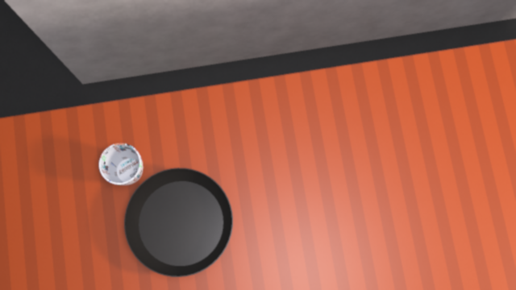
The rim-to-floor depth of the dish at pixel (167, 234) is 2.3 cm.
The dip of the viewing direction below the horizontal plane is 78 deg.
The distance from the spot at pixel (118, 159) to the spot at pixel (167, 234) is 11.5 cm.
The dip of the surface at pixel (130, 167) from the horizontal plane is 0 deg.
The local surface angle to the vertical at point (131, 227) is 28 deg.
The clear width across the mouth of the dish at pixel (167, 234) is 13.1 cm.
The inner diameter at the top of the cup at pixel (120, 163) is 4.7 cm.
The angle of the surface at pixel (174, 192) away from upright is 90 deg.
